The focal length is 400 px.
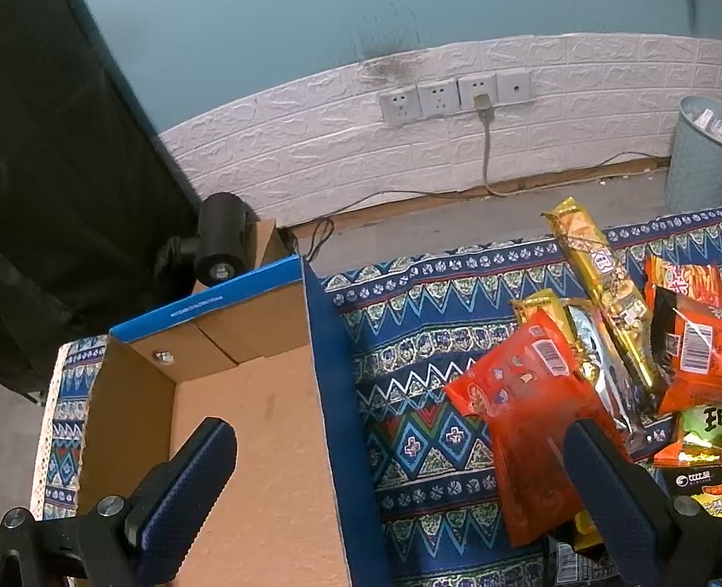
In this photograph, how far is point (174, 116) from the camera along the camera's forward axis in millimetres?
758

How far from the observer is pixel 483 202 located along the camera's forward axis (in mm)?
951

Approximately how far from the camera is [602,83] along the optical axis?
27.35 inches

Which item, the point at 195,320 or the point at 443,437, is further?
the point at 195,320

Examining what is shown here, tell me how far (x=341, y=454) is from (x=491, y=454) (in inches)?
4.75

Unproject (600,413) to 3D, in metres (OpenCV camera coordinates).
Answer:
(0.161, 0.082, 0.227)

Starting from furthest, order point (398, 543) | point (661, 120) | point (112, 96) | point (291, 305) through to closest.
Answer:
1. point (661, 120)
2. point (112, 96)
3. point (291, 305)
4. point (398, 543)

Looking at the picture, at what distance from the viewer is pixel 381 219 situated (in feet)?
3.311

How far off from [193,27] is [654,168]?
1192 millimetres

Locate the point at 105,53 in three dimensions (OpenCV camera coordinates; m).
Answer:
(-0.547, -0.499, 0.595)

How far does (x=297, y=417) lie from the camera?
1.161ft

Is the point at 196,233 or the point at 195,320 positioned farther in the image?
the point at 196,233

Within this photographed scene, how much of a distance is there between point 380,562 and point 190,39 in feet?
2.849

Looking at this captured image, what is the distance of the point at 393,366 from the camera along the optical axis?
344 millimetres

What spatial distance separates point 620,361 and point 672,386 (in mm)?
62

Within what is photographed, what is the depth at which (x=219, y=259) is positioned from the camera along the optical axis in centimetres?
80.3

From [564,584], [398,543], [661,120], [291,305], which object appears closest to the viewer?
[564,584]

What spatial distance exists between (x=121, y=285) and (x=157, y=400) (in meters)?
0.390

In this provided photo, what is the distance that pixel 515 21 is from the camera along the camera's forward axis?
61.3cm

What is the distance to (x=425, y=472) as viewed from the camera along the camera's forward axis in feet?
0.910

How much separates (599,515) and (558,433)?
0.176m

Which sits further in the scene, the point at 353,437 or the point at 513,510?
the point at 353,437

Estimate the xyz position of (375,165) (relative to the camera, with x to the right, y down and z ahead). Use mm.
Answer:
(30, -299, 900)
